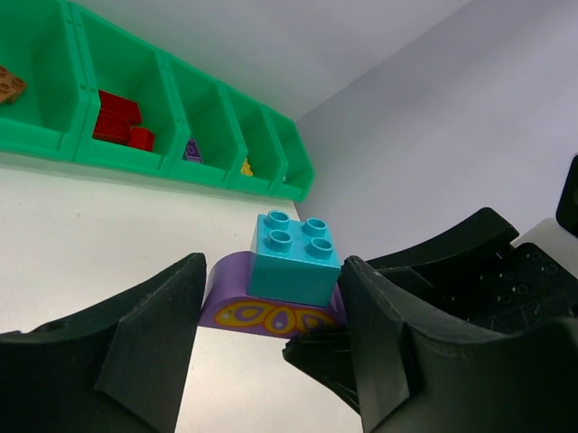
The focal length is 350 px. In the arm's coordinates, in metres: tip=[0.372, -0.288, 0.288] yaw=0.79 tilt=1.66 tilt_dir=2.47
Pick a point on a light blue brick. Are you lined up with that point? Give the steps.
Light blue brick: at (295, 265)
Spot straight below the gripper: (272, 262)
Error right in the image ≈ -0.009 m (measured parallel to the ground, though from here the point appears right of the landing spot)
Error up in the image ≈ -0.018 m
Image right, in the arm's axes = (cos(yaw), sin(yaw)) = (cos(0.79), sin(0.79)) = (0.704, 0.710)
Image up, in the arm's axes = (-sin(yaw), cos(yaw)) = (-0.710, 0.704)
Move = error right × image right + error up × image up = -0.009 × (0.704, 0.710) + (-0.018) × (-0.710, 0.704) = (0.006, -0.019) m
Target = tip + move = (0.372, -0.288) + (0.006, -0.019) = (0.378, -0.307) m
Distance to move = √(0.006² + (-0.019)²) = 0.01992 m
Lined up (within 0.02 m)? 0.01992 < 0.02, so yes
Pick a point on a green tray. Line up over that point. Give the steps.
Green tray: at (39, 33)
Spot straight below the gripper: (272, 262)
Error right in the image ≈ -0.175 m
Error up in the image ≈ 0.329 m
Image right, in the arm's axes = (cos(yaw), sin(yaw)) = (cos(0.79), sin(0.79)) = (0.704, 0.710)
Image up, in the arm's axes = (-sin(yaw), cos(yaw)) = (-0.710, 0.704)
Move = error right × image right + error up × image up = -0.175 × (0.704, 0.710) + 0.329 × (-0.710, 0.704) = (-0.357, 0.107) m
Target = tip + move = (0.372, -0.288) + (-0.357, 0.107) = (0.015, -0.181) m
Distance to move = √((-0.357)² + 0.107²) = 0.373 m
Lined up before moving (within 0.02 m)? 0.373 ≥ 0.02, so no
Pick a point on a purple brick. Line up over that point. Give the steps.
Purple brick: at (191, 153)
Spot straight below the gripper: (272, 262)
Error right in the image ≈ 0.046 m (measured parallel to the ground, though from here the point appears left of the landing spot)
Error up in the image ≈ 0.365 m
Image right, in the arm's axes = (cos(yaw), sin(yaw)) = (cos(0.79), sin(0.79)) = (0.704, 0.710)
Image up, in the arm's axes = (-sin(yaw), cos(yaw)) = (-0.710, 0.704)
Move = error right × image right + error up × image up = 0.046 × (0.704, 0.710) + 0.365 × (-0.710, 0.704) = (-0.227, 0.290) m
Target = tip + move = (0.372, -0.288) + (-0.227, 0.290) = (0.145, 0.002) m
Distance to move = √((-0.227)² + 0.290²) = 0.368 m
Lined up before moving (within 0.02 m)? 0.368 ≥ 0.02, so no
